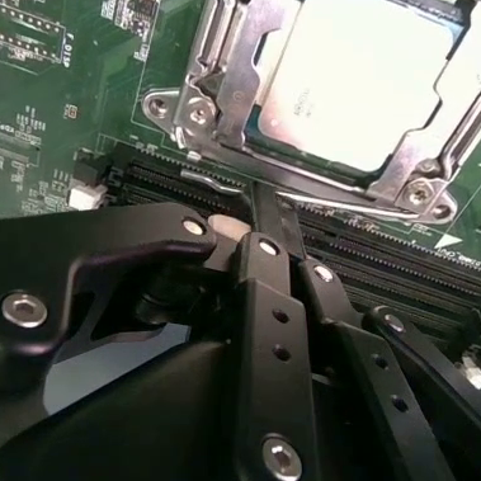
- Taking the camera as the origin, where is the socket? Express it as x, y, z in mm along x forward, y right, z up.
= (137, -6, 46)
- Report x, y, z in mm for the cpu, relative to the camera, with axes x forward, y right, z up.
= (128, 34, 47)
